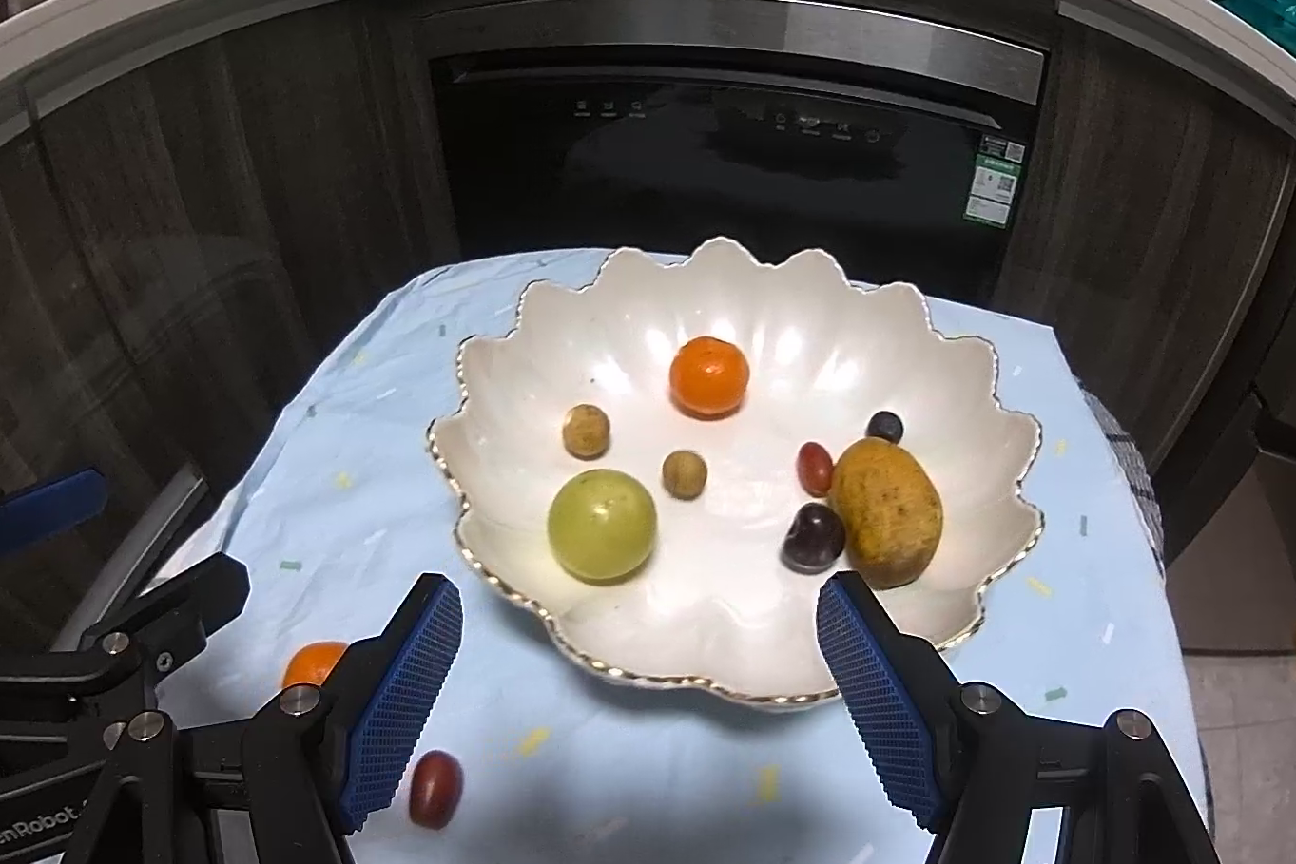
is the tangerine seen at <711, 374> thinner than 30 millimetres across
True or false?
False
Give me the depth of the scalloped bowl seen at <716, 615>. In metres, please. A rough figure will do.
Roughly 0.24 metres
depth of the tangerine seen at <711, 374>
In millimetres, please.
Roughly 314 millimetres
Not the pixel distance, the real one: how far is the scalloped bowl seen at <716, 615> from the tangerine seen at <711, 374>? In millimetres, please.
Roughly 131 millimetres
